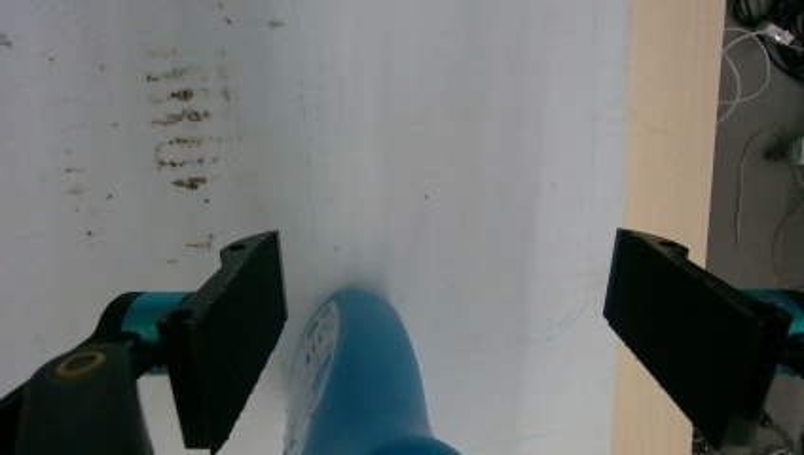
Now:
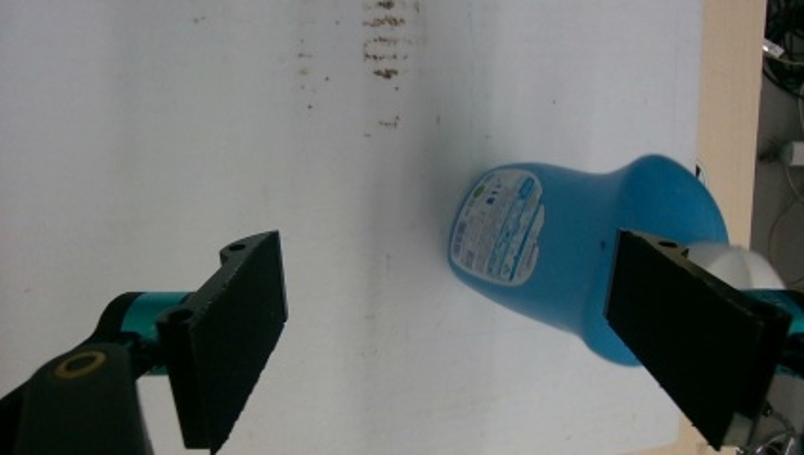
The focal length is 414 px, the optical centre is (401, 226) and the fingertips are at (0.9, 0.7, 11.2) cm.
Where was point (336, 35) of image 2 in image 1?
[116, 140]
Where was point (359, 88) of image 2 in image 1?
[154, 204]
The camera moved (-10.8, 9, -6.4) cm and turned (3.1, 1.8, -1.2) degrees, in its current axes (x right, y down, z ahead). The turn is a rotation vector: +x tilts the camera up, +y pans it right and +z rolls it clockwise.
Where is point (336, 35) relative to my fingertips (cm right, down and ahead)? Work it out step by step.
In image 1: (116, 140)
Lens distortion: small
Corrected for the turn = (116, 140) rotated by (-3.1, -1.8, 1.2) degrees = (101, 155)
Parallax in x = 101 − 336 = -235 px
Pixels from centre = 101 − 401 = -300 px
Depth = (focal length × move right − pixels from centre × move ahead) / parallax = (414 × (-10.8) − (-300) × (-6.4)) / (-235) = (-4471.2 − 1920) / (-235) = -6391.2 / (-235) = 27.2 cm
Right of the camera ≈ -4.3 cm
Down from the camera ≈ -12.7 cm
From the fingertips = (right, down, depth) − fingertips = (-4.3, -12.7, 27.2) − (0.9, 0.7, 11.2) = (-5.2, -13.4, 16.0) cm
Between the fingers? no
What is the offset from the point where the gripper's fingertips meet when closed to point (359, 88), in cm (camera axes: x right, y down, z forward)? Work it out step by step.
In image 1: (154, 204)
Lens distortion: small
Corrected for the turn = (154, 204) rotated by (-3.1, -1.8, 1.2) degrees = (137, 221)
Parallax in x = 137 − 359 = -222 px
Pixels from centre = 137 − 401 = -264 px
Depth = (focal length × move right − pixels from centre × move ahead) / parallax = (414 × (-10.8) − (-264) × (-6.4)) / (-222) = (-4471.2 − 1689.6) / (-222) = -6160.8 / (-222) = 27.8 cm
Right of the camera = (x − centre x) × depth / focal length = (359 − 401) × 27.8 / 414 = -2.8 cm
Down from the camera = (y − centre y) × depth / focal length = (88 − 226) × 27.8 / 414 = -9.3 cm
From the fingertips = (right, down, depth) − fingertips = (-2.8, -9.3, 27.8) − (0.9, 0.7, 11.2) = (-3.7, -10.0, 16.6) cm
Between the fingers? no
